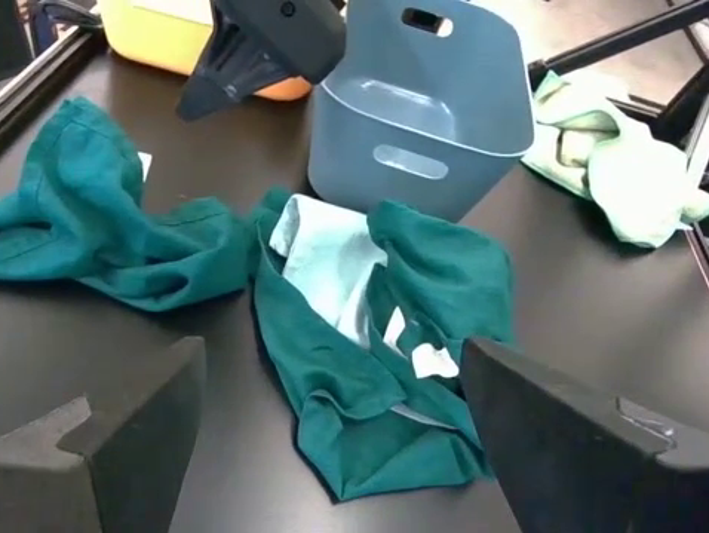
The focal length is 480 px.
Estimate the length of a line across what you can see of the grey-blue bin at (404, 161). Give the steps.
Physical span ≈ 19.2 cm
Edges: (313, 101), (532, 115)
Span in the image = √((532 - 313)² + (115 - 101)²) = 219 px
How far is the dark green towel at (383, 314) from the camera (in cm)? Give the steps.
Physical span ≈ 19.2 cm
Edges: (383, 204), (383, 492)
Span in the image = 492 - 204 = 288 px
Distance = focal length × physical span / span in the image = 480 × 19.2 / 288 = 32.0 cm
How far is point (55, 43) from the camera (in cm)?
51.2
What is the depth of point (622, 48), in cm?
56.6
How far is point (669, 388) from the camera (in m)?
0.406
